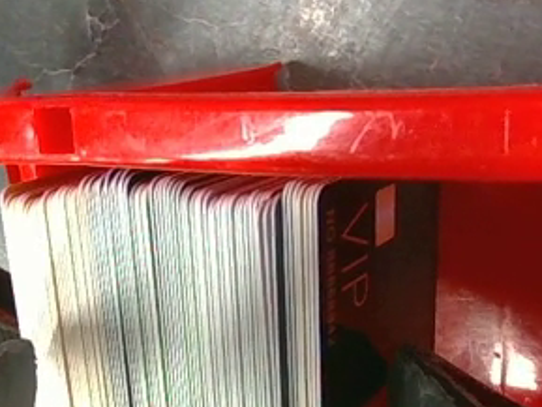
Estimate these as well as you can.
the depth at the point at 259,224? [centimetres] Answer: 12.1 cm.
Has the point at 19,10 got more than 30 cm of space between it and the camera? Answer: No.
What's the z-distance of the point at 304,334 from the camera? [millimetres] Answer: 123 mm.
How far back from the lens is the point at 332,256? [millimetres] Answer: 122 mm.
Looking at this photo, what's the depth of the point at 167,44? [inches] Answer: 7.4 in.
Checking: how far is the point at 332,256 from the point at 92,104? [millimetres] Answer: 46 mm.
